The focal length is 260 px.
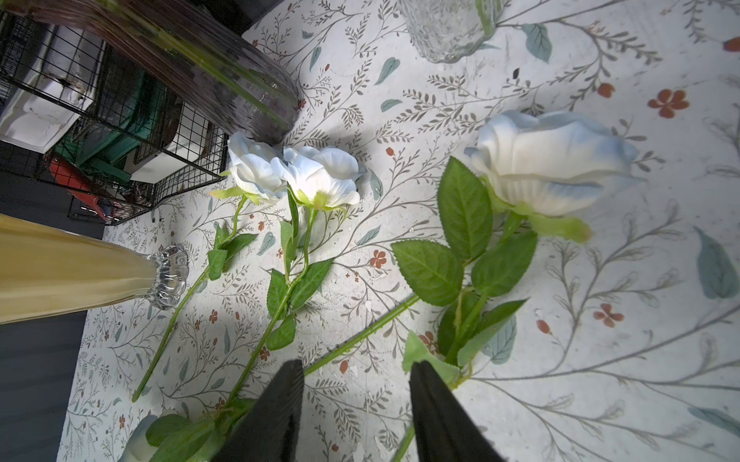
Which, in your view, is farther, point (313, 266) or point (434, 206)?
point (313, 266)

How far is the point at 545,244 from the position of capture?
172 millimetres

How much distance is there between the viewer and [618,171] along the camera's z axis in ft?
0.41

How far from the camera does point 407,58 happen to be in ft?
0.85

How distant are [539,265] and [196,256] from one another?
1.368 feet

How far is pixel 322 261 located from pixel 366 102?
16.3cm

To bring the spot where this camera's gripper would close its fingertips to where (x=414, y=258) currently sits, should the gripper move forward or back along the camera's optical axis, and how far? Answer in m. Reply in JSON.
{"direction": "forward", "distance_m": 0.062}

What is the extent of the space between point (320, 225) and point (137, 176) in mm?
330

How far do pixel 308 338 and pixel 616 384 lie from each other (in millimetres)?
223

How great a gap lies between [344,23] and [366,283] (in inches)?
11.53

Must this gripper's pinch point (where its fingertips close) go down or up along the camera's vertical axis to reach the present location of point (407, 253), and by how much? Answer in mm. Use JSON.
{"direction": "up", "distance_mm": 35}

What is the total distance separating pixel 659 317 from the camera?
140mm

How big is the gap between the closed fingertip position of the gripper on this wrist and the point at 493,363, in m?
0.12

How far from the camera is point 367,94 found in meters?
0.28

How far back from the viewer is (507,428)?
0.16 m

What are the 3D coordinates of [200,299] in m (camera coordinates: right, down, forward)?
(-0.219, 0.094, 0.358)

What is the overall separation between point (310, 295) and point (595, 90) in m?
0.27

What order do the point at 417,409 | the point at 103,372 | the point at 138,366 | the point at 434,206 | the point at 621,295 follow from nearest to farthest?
the point at 417,409 < the point at 621,295 < the point at 434,206 < the point at 138,366 < the point at 103,372

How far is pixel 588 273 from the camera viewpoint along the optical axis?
0.520ft

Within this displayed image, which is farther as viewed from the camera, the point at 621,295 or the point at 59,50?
the point at 59,50

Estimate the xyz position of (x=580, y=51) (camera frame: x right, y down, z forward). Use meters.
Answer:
(0.158, -0.115, 0.183)

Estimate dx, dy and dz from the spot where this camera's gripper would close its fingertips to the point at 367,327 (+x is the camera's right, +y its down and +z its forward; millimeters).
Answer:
(7, 32, 131)

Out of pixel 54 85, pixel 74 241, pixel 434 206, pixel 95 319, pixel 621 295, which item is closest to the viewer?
pixel 621 295

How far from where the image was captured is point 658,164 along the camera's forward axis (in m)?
0.15

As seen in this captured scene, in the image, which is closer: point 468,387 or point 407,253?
point 407,253

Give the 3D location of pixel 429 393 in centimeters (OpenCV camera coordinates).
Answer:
(2.2, 4.9, 8.1)

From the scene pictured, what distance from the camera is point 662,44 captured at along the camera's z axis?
6.35 inches
